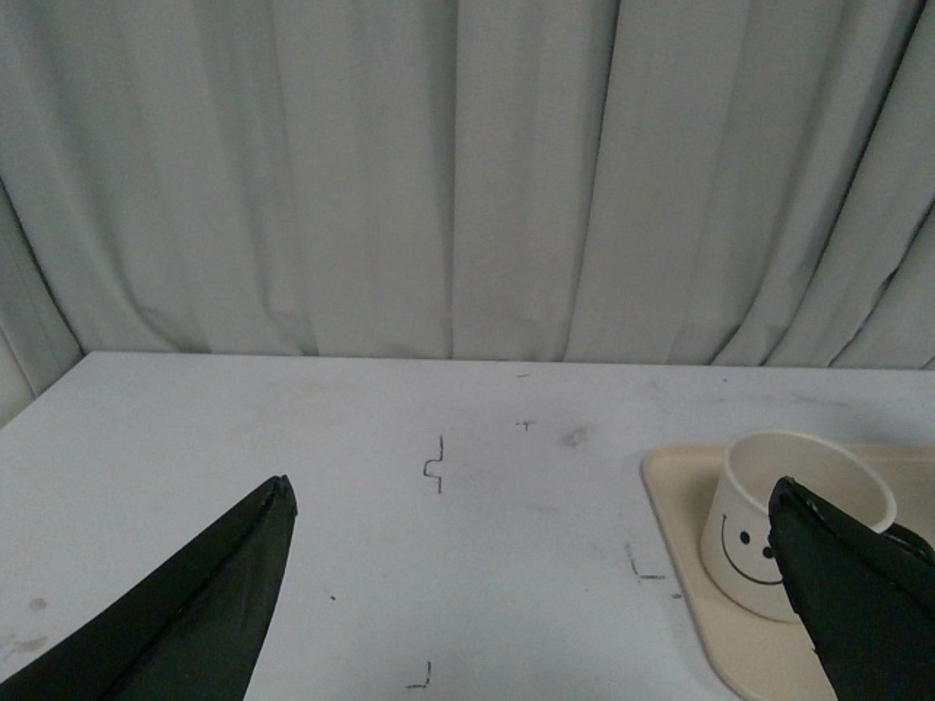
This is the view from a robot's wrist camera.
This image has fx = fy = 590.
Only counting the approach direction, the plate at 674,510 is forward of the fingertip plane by ten inches.
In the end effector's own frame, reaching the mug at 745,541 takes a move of six inches to the right, eight inches down and seven inches forward.
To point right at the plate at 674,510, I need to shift six inches to the right and ten inches down.
